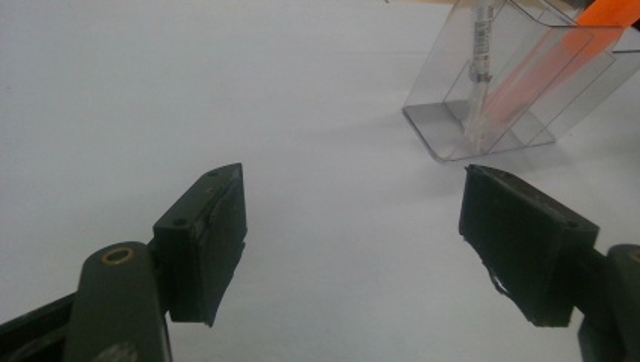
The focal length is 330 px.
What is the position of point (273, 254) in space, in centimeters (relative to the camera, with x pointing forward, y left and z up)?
(16.4, 2.3, -3.6)

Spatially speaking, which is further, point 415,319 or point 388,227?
point 388,227

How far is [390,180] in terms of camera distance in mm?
209

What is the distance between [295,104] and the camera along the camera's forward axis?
23.7 cm

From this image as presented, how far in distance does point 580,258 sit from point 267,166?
15.7 cm

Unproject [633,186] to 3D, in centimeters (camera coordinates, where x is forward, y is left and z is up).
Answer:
(25.6, -24.6, -0.4)

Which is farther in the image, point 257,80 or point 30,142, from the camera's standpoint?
point 257,80

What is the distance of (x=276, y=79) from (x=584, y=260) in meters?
0.22

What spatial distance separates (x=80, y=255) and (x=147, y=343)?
0.13 m

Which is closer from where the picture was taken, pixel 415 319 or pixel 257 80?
pixel 415 319

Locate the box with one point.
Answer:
(498,83)

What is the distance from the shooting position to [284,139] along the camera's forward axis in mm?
214

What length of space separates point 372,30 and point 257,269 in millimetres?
269

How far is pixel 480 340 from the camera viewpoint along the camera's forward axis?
0.516 ft

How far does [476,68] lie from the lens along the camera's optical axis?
199 millimetres

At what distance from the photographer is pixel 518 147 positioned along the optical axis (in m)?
0.25

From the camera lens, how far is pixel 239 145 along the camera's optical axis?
20.3 centimetres

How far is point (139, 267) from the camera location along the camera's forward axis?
0.06 metres
